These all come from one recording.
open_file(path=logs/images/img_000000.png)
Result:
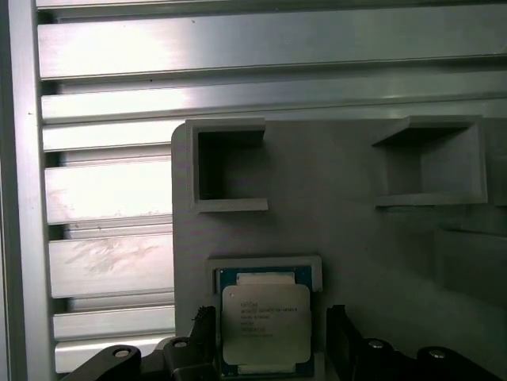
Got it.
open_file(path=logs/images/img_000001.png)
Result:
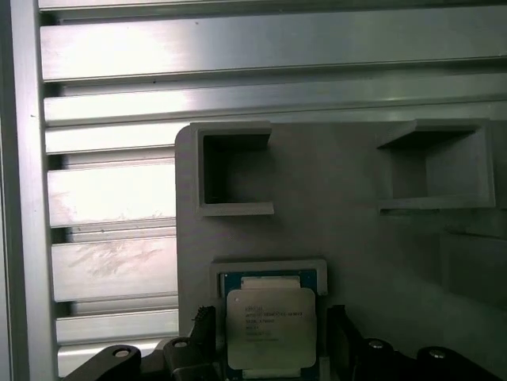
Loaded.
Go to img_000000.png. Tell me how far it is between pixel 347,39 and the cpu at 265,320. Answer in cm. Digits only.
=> 15.9
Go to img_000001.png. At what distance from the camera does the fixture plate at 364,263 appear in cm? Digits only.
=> 16.7
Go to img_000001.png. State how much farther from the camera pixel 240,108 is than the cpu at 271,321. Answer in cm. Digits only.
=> 2.6
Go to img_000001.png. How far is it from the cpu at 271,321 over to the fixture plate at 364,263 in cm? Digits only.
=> 5.9
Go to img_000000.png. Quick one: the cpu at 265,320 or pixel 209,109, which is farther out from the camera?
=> pixel 209,109
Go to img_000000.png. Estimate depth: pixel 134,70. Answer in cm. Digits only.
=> 17.4
